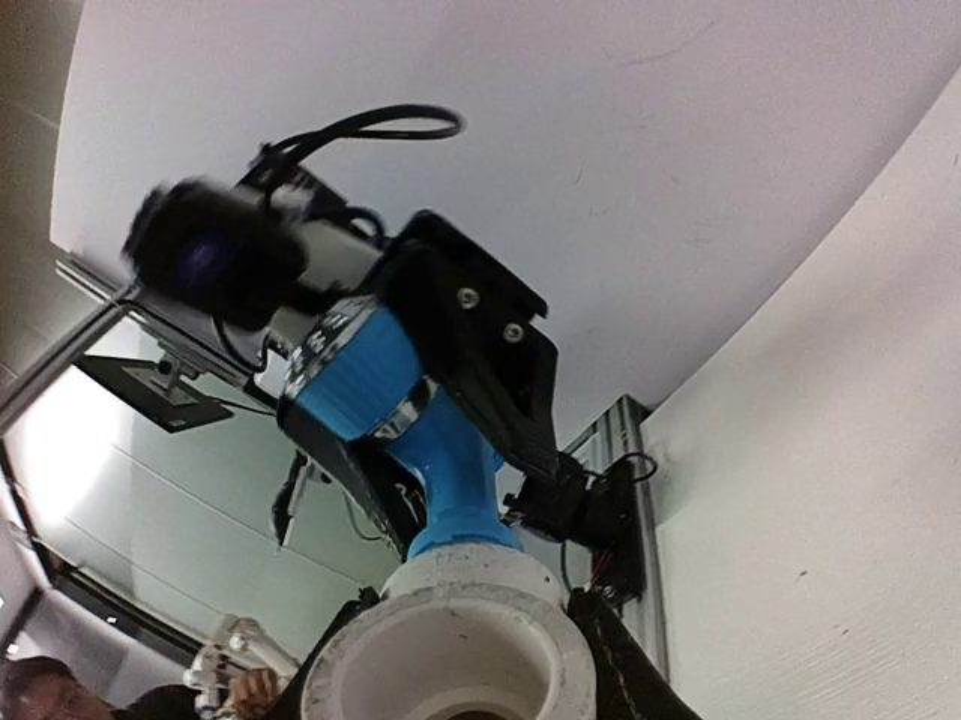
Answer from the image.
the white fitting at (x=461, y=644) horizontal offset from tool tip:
0.4 centimeters left
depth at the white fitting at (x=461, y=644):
8.3 centimeters
